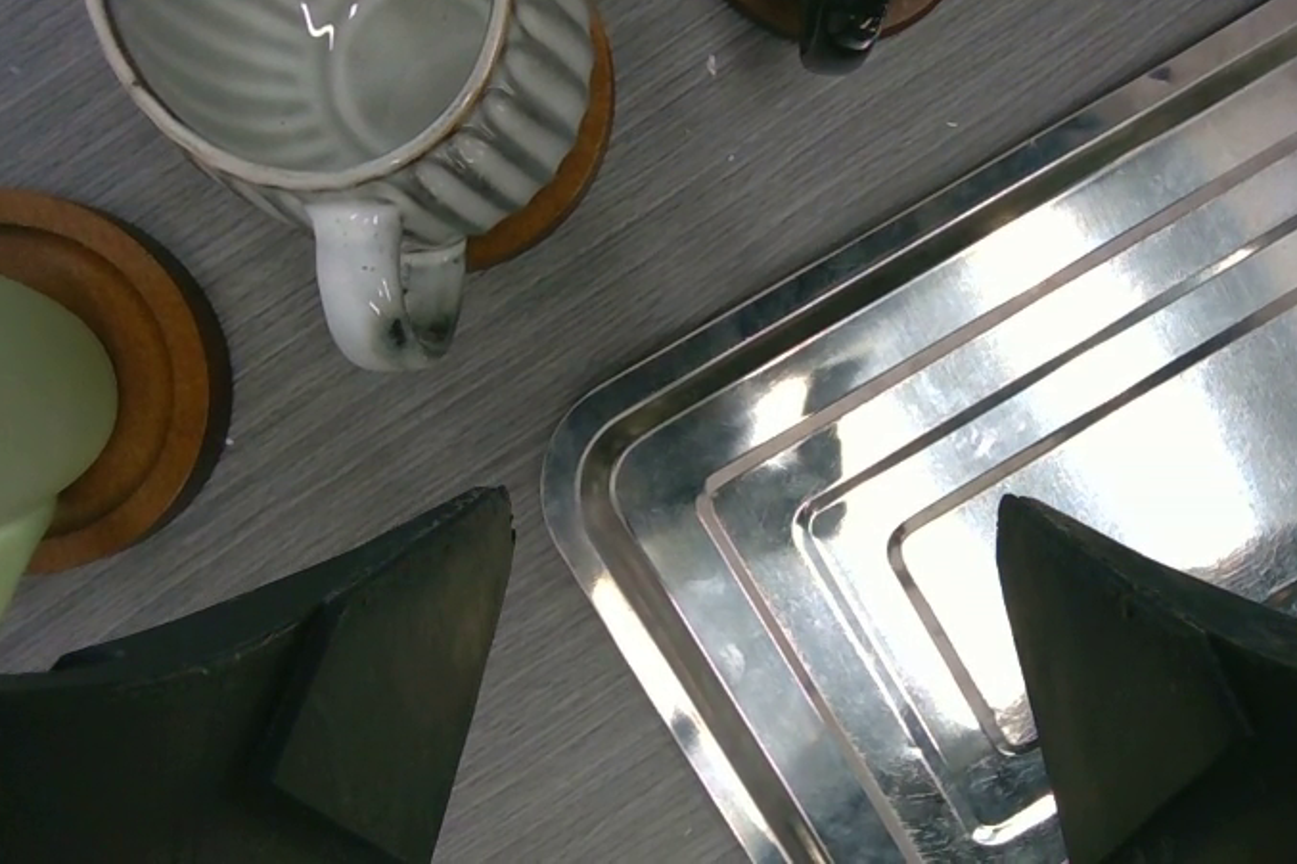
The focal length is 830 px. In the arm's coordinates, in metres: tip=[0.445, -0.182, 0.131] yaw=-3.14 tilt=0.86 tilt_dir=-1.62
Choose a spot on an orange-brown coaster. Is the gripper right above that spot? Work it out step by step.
Orange-brown coaster: at (46, 242)
Going straight down, the gripper lands at: (736, 462)
Error right in the image ≈ -0.196 m
Error up in the image ≈ 0.063 m
Image right, in the arm's axes = (cos(yaw), sin(yaw)) = (cos(-3.14), sin(-3.14)) = (-1.000, -0.002)
Image up, in the arm's axes = (-sin(yaw), cos(yaw)) = (0.002, -1.000)
Move = error right * image right + error up * image up = -0.196 * (-1.000, -0.002) + 0.063 * (0.002, -1.000) = (0.196, -0.063) m
New position = tip + move = (0.445, -0.182) + (0.196, -0.063) = (0.641, -0.245) m
Length of the move = sqrt(0.196^2 + (-0.063)^2) = 0.206 m
Lined up (within 0.02 m)? 0.206 >= 0.02, so no
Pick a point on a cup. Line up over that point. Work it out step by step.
Cup: at (357, 73)
Going straight down, the gripper lands at: (736, 462)
Error right in the image ≈ -0.108 m
Error up in the image ≈ 0.111 m
Image right, in the arm's axes = (cos(yaw), sin(yaw)) = (cos(-3.14), sin(-3.14)) = (-1.000, -0.002)
Image up, in the arm's axes = (-sin(yaw), cos(yaw)) = (0.002, -1.000)
Move = error right * image right + error up * image up = -0.108 * (-1.000, -0.002) + 0.111 * (0.002, -1.000) = (0.108, -0.111) m
New position = tip + move = (0.445, -0.182) + (0.108, -0.111) = (0.553, -0.293) m
Length of the move = sqrt(0.108^2 + (-0.111)^2) = 0.155 m
Lined up before the move (within 0.02 m)? 0.155 >= 0.02, so no
